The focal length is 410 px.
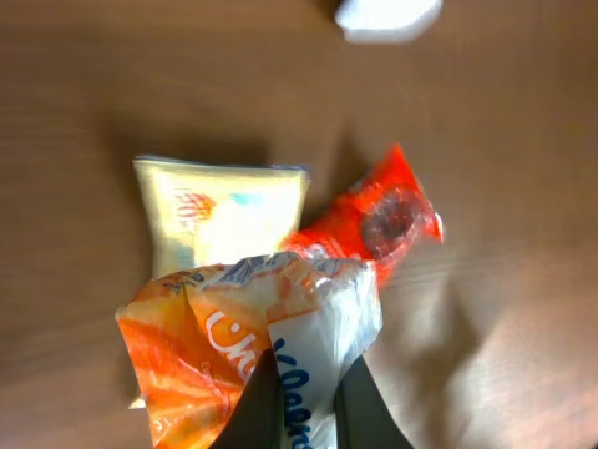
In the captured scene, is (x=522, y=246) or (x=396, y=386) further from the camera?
(x=522, y=246)

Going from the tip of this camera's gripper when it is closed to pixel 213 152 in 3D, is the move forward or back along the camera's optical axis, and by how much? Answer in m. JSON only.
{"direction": "forward", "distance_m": 0.276}

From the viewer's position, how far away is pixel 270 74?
38.3 cm

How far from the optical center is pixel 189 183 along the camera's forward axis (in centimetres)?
31.4

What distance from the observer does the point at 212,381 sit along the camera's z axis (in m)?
0.105

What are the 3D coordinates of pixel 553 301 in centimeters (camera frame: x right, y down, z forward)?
(34.9, 10.5, 53.6)

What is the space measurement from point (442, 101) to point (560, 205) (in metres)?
0.232

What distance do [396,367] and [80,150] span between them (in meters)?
0.385

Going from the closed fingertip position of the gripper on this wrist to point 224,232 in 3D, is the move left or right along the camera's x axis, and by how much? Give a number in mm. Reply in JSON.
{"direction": "left", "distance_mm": 63}

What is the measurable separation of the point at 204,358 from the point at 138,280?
27.8 centimetres

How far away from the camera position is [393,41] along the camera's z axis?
1.391ft

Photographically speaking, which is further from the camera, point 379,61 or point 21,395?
point 379,61

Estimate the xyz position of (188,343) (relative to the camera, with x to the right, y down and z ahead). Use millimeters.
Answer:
(-28, 31, 105)

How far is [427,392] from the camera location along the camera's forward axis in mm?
474

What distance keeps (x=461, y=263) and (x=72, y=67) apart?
1.441 ft

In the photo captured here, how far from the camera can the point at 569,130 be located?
523 millimetres

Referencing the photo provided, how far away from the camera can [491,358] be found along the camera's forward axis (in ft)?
1.655

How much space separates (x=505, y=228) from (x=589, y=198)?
0.162 meters

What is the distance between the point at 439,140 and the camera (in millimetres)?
453

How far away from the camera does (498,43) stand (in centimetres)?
47.2

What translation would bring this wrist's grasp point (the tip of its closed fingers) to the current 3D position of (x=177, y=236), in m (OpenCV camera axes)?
(-0.100, -0.024, 0.235)

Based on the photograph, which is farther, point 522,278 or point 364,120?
point 522,278

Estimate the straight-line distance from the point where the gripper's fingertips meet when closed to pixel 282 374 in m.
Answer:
0.017

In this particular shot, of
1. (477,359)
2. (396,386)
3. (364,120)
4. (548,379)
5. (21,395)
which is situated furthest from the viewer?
(548,379)

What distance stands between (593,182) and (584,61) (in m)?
0.164

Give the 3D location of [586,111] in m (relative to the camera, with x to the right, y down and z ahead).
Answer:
(0.391, -0.154, 0.531)

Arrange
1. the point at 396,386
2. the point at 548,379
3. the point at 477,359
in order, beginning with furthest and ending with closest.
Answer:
1. the point at 548,379
2. the point at 477,359
3. the point at 396,386
